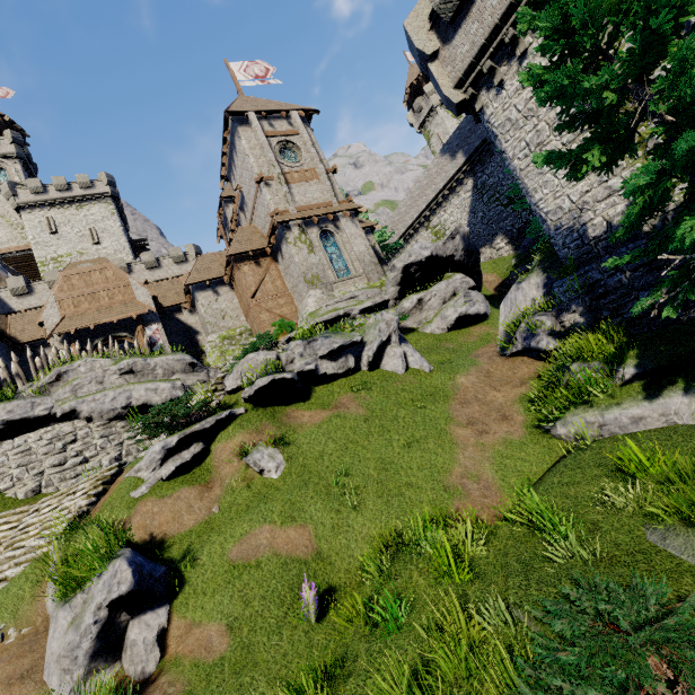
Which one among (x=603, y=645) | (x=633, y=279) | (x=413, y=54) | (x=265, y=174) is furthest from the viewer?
(x=265, y=174)

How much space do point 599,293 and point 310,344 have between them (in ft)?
31.9

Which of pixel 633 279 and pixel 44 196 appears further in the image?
pixel 44 196

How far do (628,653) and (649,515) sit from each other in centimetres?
307

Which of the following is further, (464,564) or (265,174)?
(265,174)

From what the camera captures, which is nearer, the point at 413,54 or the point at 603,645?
the point at 603,645

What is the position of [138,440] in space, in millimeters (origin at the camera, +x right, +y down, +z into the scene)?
(-6484, 2873, 11117)

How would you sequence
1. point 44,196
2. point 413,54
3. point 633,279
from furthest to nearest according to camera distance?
point 44,196 > point 413,54 > point 633,279

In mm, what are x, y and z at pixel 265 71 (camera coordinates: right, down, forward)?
(-7221, -24303, 31446)

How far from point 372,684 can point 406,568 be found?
2229 millimetres

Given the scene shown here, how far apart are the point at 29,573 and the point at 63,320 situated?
2062 cm

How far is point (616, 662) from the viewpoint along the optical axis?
3.43 metres

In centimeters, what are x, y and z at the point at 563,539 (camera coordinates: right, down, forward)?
(371, 330, 629)

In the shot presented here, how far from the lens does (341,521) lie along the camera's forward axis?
28.6ft

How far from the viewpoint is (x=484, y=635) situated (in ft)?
17.0

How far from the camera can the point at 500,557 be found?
667 cm

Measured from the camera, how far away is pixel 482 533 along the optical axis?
7.10m

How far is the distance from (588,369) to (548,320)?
2.97 metres

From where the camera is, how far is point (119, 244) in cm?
4524

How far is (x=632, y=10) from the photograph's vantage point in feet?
21.6

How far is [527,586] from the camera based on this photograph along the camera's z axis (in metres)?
5.58

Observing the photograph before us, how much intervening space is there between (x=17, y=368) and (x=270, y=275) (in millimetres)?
14967

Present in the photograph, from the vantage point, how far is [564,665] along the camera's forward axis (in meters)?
3.97
